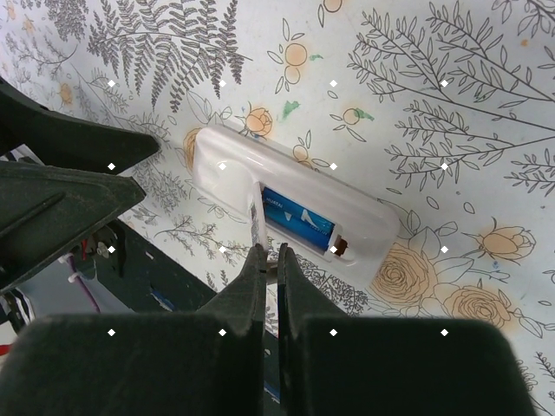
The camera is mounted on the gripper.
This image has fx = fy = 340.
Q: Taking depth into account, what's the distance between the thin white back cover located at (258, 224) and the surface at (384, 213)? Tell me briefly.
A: I'd say 6.2 cm.
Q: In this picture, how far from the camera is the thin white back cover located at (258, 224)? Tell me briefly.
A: Looks like 15.8 cm.
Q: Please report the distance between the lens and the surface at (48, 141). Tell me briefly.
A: Looks like 23.8 cm.
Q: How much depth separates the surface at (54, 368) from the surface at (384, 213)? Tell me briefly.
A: I'd say 13.6 cm.
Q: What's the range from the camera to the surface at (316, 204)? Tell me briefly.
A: Estimated at 17.4 cm.
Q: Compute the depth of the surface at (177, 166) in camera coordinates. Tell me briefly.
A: Around 25.8 cm.
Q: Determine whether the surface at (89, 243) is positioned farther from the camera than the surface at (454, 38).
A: yes
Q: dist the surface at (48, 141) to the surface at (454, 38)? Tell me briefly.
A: 25.5 cm
